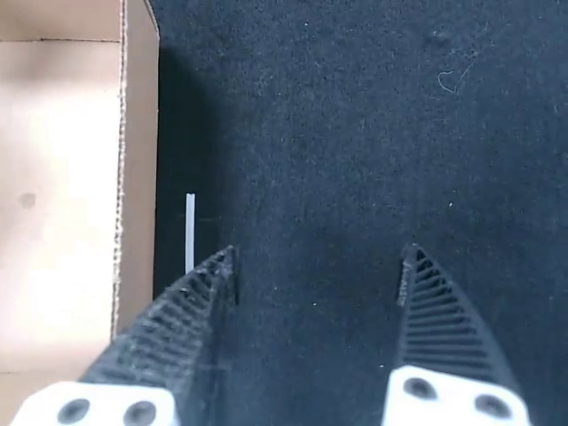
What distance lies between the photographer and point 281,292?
174mm

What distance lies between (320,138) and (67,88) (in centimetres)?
11.5

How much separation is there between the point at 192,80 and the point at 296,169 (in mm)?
63

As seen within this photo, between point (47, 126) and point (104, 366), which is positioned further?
point (47, 126)

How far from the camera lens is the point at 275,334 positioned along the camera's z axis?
0.563ft

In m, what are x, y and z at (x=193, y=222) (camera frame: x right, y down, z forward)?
(-0.037, 0.006, 0.176)

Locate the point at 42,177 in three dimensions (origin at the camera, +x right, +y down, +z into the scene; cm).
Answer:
(-10.1, -1.3, 17.3)

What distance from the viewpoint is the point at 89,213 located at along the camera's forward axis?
17.2 cm

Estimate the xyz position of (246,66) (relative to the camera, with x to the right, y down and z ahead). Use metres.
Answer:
(-0.015, -0.066, 0.188)

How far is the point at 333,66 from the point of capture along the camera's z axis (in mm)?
192

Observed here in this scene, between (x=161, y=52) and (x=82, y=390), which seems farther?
(x=161, y=52)

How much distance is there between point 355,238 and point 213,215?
0.064 meters

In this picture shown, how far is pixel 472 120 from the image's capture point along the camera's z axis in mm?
193

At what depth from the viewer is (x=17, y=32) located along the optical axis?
0.175 meters

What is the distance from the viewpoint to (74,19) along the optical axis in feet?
0.555

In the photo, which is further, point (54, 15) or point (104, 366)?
point (54, 15)

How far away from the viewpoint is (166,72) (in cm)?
18.5

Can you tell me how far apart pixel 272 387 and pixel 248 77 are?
13.8cm

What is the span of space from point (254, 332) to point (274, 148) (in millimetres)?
81

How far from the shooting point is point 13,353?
0.534ft

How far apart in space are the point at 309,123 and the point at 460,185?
7.6cm
